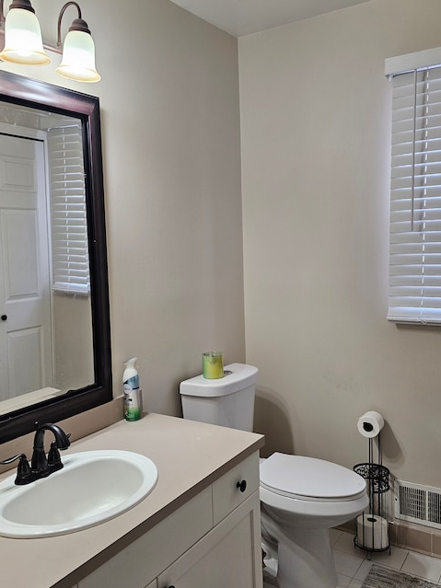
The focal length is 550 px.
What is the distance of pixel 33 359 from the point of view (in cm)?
171

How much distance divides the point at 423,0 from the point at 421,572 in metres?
2.34

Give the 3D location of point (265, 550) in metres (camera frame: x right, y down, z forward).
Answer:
(0.20, 1.14, 2.41)

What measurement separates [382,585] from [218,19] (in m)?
2.49

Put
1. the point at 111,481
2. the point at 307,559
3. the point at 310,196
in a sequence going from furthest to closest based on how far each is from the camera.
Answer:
the point at 310,196
the point at 307,559
the point at 111,481

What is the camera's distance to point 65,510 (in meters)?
1.50

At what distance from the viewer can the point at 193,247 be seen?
95.2 inches

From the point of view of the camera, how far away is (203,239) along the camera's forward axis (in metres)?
2.48

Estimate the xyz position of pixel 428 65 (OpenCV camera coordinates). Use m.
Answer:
(0.82, -0.90, 2.21)

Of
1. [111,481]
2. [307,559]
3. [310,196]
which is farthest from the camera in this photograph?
[310,196]

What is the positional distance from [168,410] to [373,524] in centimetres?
104

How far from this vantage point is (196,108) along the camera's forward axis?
2426 mm

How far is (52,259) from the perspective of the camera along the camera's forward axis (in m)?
1.78

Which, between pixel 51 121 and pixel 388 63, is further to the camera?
pixel 388 63

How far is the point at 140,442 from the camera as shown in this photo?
1.76 metres

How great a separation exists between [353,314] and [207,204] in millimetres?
831

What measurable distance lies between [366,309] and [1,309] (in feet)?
5.10

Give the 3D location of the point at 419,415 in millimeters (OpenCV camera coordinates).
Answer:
(865, 530, 2379)

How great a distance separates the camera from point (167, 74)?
7.35 ft

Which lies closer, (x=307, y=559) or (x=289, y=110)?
(x=307, y=559)

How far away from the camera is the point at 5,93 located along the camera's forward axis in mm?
1587

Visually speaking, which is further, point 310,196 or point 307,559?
point 310,196

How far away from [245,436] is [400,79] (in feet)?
5.20
